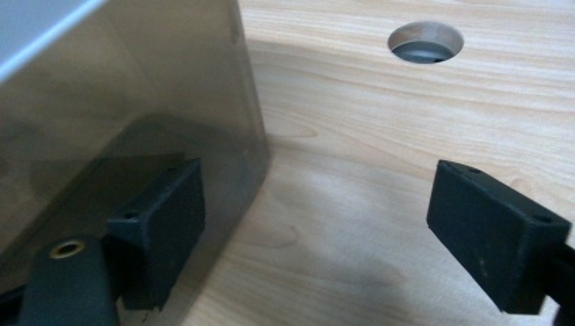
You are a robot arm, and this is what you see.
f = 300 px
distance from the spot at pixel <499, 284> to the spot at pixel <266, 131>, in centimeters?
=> ~14.5 centimeters
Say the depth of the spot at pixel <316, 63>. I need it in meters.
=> It's about 0.219 meters away.
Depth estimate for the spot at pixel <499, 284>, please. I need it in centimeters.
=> I'd estimate 6.9 centimeters.
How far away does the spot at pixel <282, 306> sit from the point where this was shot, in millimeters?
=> Approximately 129 millimeters.
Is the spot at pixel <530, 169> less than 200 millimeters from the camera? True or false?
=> true
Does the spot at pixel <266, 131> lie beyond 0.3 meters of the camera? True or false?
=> false
